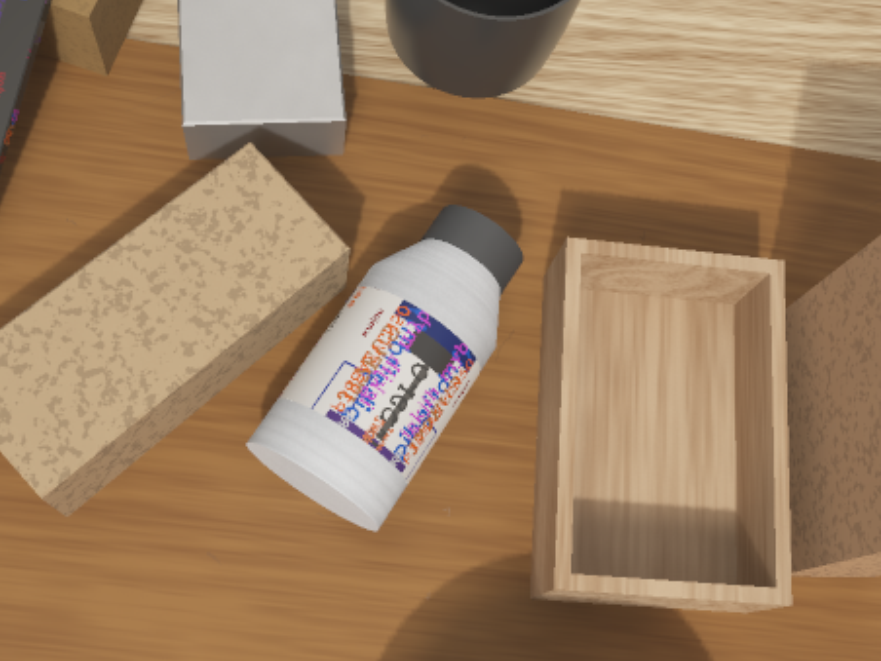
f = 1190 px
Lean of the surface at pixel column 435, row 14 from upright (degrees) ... 1
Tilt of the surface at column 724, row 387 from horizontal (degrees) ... 3
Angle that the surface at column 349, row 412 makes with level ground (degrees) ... 3
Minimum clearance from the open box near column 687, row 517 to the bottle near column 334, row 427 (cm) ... 1.1
